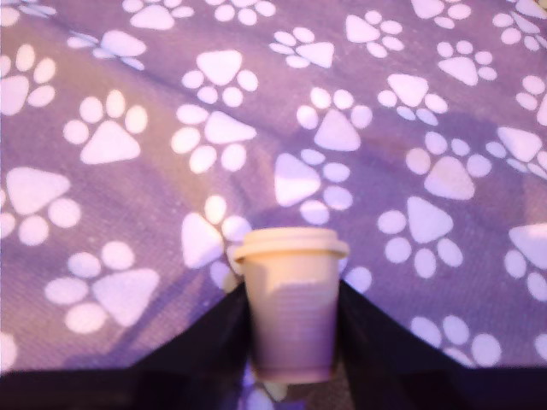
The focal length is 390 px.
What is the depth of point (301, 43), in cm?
19.1
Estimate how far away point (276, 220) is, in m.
0.15
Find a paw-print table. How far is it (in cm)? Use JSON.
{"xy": [128, 94], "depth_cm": 16.4}
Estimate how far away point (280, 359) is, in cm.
10.4
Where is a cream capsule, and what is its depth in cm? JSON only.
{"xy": [291, 299], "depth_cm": 10.5}
